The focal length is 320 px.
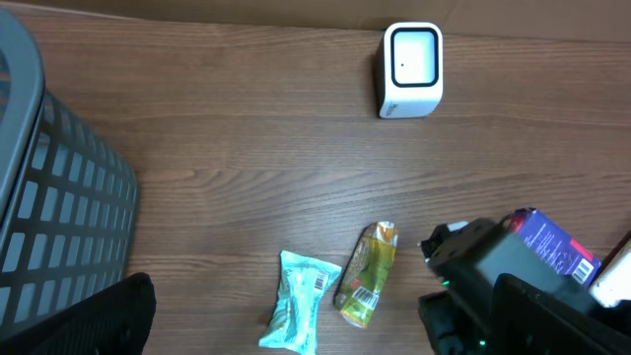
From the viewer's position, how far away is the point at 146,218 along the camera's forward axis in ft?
1.50

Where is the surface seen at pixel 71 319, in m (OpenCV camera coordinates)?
(-0.050, 0.028, 0.064)

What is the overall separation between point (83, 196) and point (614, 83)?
2.745ft

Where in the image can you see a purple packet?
[554,246]

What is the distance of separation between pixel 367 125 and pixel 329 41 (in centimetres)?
16.2

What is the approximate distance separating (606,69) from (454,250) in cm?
61.4

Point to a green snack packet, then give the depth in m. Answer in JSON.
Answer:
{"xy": [367, 273], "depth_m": 0.424}

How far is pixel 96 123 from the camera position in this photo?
47.9cm

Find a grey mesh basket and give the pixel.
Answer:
(44, 206)

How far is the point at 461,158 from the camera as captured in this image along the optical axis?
0.52 metres

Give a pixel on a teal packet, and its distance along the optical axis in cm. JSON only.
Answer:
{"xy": [295, 315], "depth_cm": 41.4}

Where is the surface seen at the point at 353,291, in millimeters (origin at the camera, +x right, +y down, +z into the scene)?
(45, 146, 414)

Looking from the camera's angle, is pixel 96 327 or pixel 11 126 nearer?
pixel 96 327

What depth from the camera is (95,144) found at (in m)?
0.32

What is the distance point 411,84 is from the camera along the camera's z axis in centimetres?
46.9

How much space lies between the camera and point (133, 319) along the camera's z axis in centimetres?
8.3

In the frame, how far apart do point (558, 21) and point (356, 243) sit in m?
0.51

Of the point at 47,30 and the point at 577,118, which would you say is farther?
the point at 577,118

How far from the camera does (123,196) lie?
397 mm

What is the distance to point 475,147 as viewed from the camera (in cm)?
52.8

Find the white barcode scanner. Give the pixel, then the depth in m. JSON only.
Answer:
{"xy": [411, 70], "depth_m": 0.467}
